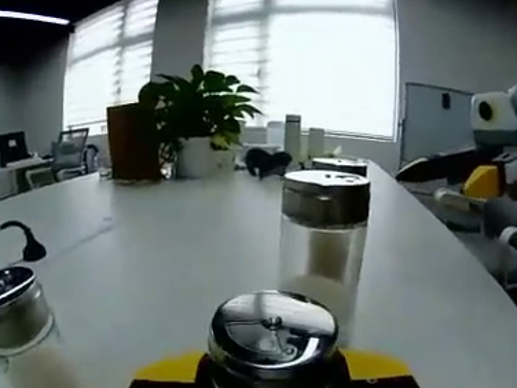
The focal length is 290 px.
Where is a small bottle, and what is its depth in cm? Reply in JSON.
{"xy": [325, 208], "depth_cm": 15.1}
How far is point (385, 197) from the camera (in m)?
0.713
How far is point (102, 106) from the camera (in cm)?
275.9
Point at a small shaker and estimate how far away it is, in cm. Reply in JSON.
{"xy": [272, 339], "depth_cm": 8.1}
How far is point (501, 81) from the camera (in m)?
1.687
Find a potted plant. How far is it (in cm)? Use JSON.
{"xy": [200, 109], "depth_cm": 79.7}
